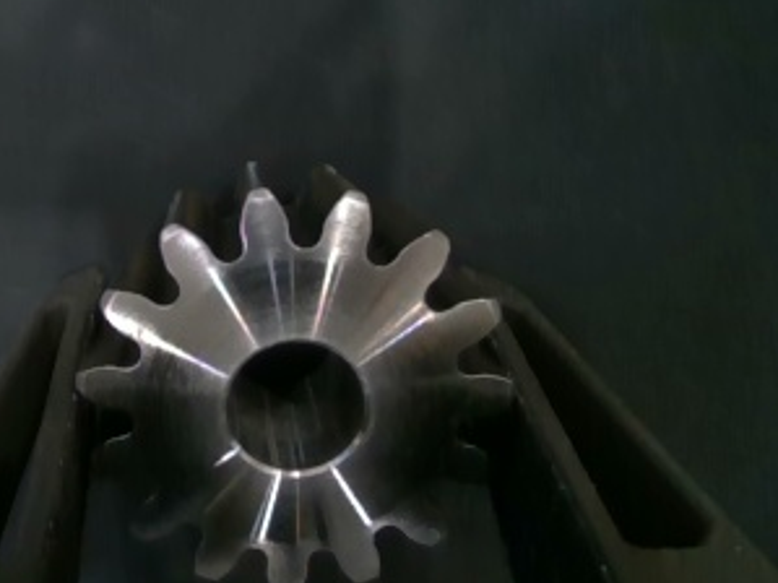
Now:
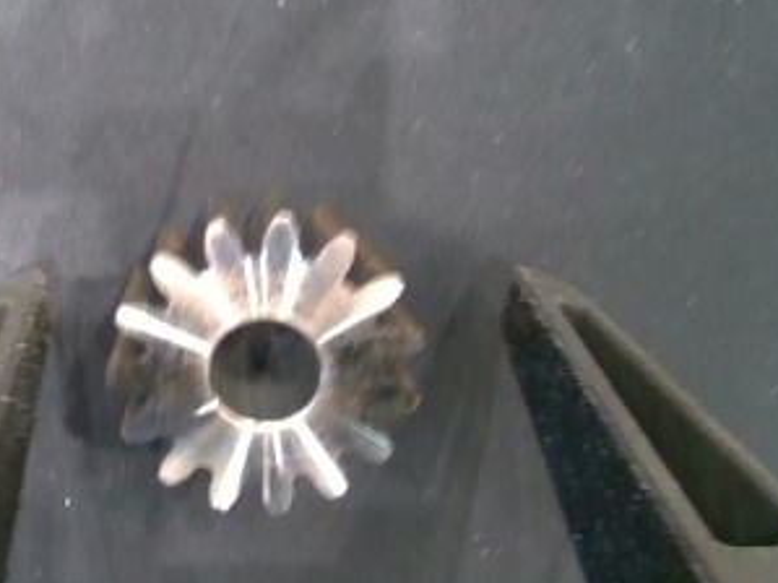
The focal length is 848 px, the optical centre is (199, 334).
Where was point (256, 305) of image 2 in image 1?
moved
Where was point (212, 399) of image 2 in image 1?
moved
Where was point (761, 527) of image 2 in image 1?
on the gripper
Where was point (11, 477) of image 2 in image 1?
on the gripper
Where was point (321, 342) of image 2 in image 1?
moved
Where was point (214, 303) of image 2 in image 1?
moved
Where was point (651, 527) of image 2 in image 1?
on the gripper
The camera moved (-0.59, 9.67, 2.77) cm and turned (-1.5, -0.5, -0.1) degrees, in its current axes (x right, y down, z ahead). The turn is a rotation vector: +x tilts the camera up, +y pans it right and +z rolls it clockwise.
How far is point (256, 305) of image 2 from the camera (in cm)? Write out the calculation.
Match in image 1: it moved, so can't triangulate
Estimated depth ≈ 11.0 cm
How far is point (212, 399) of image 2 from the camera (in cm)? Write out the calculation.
Match in image 1: it moved, so can't triangulate
Estimated depth ≈ 11.2 cm
